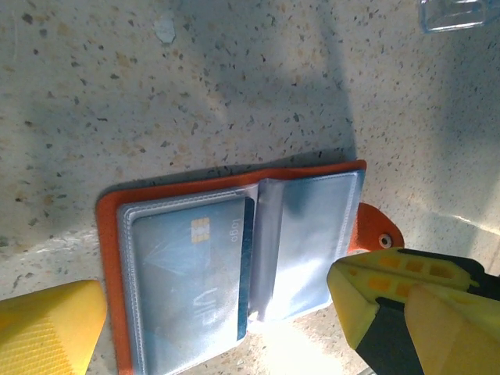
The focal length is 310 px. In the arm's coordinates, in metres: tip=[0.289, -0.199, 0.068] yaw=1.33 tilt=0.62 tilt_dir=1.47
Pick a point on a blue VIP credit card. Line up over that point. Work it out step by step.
Blue VIP credit card: at (191, 251)
Where the gripper would land: (193, 236)
Error right in the picture ≈ -0.001 m
Error up in the picture ≈ -0.008 m
Picture right, in the arm's axes = (cos(yaw), sin(yaw)) = (cos(1.33), sin(1.33)) = (0.238, 0.971)
Picture up, in the arm's axes = (-sin(yaw), cos(yaw)) = (-0.971, 0.238)
Move = error right × picture right + error up × picture up = -0.001 × (0.238, 0.971) + (-0.008) × (-0.971, 0.238) = (0.008, -0.003) m
Goal = tip + move = (0.289, -0.199) + (0.008, -0.003) = (0.297, -0.202) m
Length of the move = √(0.008² + (-0.003)²) = 0.009 m
Lined up before the move (within 0.02 m)? 0.009 < 0.02, so yes
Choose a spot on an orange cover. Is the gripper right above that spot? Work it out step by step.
Orange cover: at (372, 223)
Where the gripper would land: (193, 236)
Error right in the picture ≈ 0.121 m
Error up in the picture ≈ -0.030 m (as if seen from straight overhead; perspective puts the point's pixel above the landing spot)
Picture right, in the arm's axes = (cos(yaw), sin(yaw)) = (cos(1.33), sin(1.33)) = (0.238, 0.971)
Picture up, in the arm's axes = (-sin(yaw), cos(yaw)) = (-0.971, 0.238)
Move = error right × picture right + error up × picture up = 0.121 × (0.238, 0.971) + (-0.030) × (-0.971, 0.238) = (0.058, 0.110) m
Goal = tip + move = (0.289, -0.199) + (0.058, 0.110) = (0.347, -0.089) m
Length of the move = √(0.058² + 0.110²) = 0.124 m
Lined up (within 0.02 m)? 0.124 ≥ 0.02, so no
